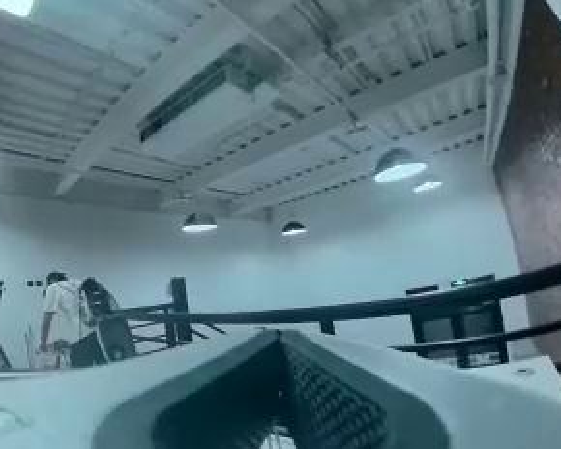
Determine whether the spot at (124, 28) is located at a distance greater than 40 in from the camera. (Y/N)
Y
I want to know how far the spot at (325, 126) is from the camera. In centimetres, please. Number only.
333.4
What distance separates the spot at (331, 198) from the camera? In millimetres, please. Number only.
6764
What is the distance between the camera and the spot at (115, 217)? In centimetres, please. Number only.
458.3
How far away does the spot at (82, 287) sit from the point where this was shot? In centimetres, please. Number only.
214.4
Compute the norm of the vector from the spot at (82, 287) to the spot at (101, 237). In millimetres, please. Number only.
2578
